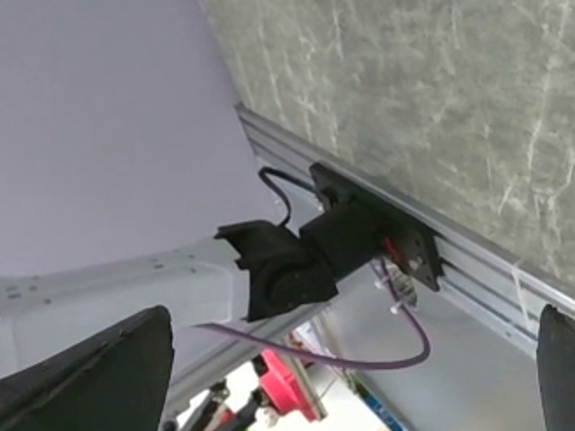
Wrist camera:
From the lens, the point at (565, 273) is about 0.415 m away.
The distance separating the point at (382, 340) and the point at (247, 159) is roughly 0.291 m.
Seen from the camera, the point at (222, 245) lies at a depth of 0.594 m.
